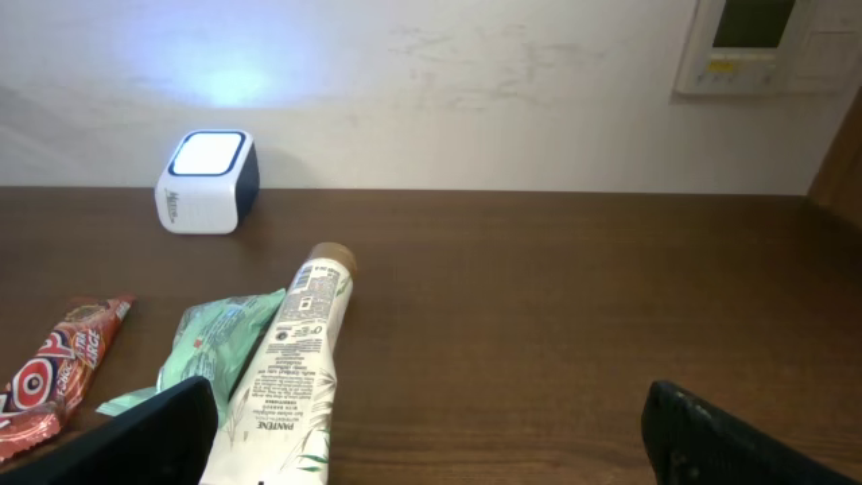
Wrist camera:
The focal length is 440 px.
**Question:** What is the distance between the white panel at column 761, row 49 and the scanner at column 204, row 181, measured point to point?
**Answer:** 692mm

**Question:** Could a parallel gripper set to 230mm close around the scanner at column 204, row 181?
**Answer:** yes

**Question:** How much distance separates the camera from the tube at column 299, row 364?
**Answer:** 282mm

**Question:** Report the depth value at the scanner at column 204, row 181.
**Answer:** 485mm

